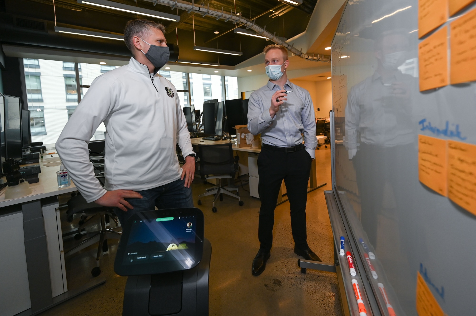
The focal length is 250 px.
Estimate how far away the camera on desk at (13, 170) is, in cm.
178.8
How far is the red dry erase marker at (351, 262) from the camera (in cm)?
89.3
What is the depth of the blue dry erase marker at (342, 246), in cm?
101.4
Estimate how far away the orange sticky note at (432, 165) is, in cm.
41.5
